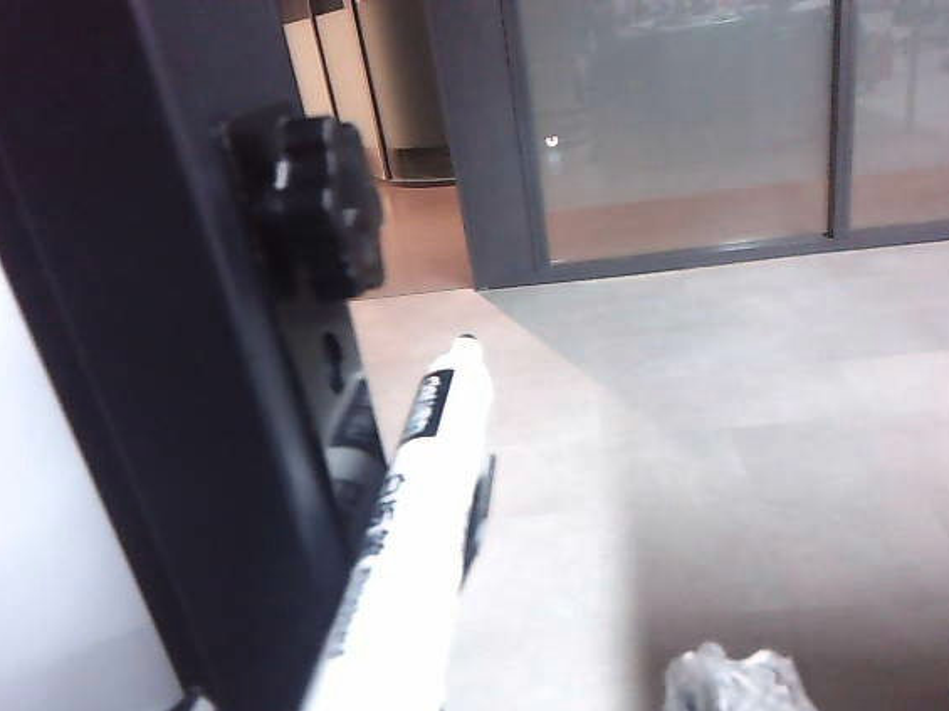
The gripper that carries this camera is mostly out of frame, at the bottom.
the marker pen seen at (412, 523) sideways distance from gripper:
left: 6 millimeters
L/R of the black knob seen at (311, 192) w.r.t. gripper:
left
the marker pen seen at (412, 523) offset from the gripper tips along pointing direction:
21 millimeters
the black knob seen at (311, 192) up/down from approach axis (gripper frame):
up: 56 millimeters
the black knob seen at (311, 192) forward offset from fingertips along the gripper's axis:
25 millimeters
